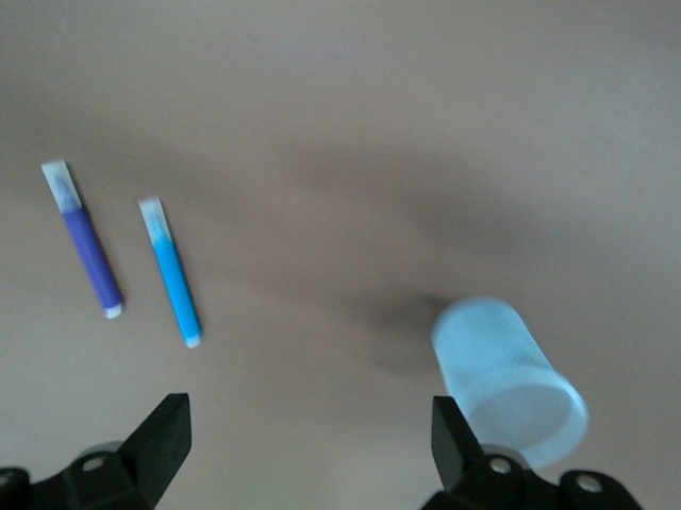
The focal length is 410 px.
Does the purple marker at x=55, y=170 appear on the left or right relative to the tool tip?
left

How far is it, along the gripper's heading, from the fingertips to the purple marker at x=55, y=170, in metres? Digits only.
0.156

